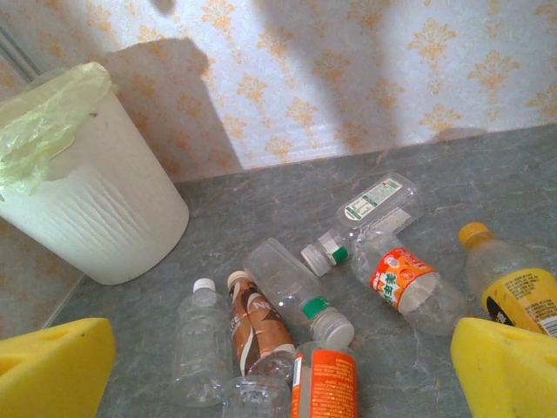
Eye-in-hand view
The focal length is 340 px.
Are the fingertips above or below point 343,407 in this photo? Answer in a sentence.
The fingertips appear above point 343,407 in the photo.
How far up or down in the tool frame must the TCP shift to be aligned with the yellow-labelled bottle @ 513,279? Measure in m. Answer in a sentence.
In the gripper's frame, the vertical correction needed to align with the yellow-labelled bottle @ 513,279 is 0.109 metres down.
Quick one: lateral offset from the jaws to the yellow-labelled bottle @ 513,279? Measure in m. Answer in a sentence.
To be in line with the yellow-labelled bottle @ 513,279, the fingertips should slide 0.197 metres to the right.
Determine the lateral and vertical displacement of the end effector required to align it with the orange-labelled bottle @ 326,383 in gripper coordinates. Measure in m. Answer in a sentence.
The in-plane displacement from the gripper axis to the orange-labelled bottle @ 326,383 amounts to 0.038 metres to the right and 0.188 metres down.
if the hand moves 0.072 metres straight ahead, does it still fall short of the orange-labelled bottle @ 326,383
yes
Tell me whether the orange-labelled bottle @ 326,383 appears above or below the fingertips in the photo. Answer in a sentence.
In the photo, the orange-labelled bottle @ 326,383 is below the fingertips.
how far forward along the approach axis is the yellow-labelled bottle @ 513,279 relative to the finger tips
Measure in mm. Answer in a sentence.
The gripper's remaining advance to be level with the yellow-labelled bottle @ 513,279 is 162 millimetres.
